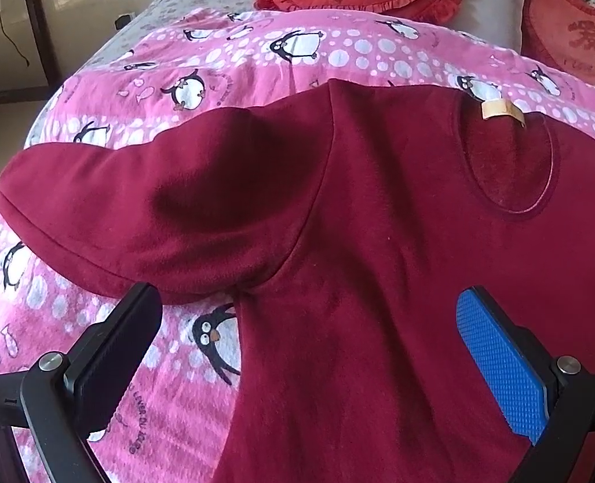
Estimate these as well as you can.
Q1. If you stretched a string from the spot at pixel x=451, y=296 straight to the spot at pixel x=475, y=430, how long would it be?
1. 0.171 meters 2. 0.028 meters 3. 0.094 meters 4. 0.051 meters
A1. 3. 0.094 meters

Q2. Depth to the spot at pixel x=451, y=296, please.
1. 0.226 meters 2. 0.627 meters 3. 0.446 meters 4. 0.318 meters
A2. 1. 0.226 meters

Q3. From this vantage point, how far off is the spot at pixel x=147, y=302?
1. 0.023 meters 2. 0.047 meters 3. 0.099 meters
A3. 3. 0.099 meters

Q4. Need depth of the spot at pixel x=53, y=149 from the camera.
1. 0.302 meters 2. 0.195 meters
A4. 1. 0.302 meters

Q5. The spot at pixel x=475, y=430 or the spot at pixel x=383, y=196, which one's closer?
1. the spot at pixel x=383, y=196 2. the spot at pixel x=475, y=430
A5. 2. the spot at pixel x=475, y=430

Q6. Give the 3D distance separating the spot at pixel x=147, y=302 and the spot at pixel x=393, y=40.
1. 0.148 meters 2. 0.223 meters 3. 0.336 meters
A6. 3. 0.336 meters

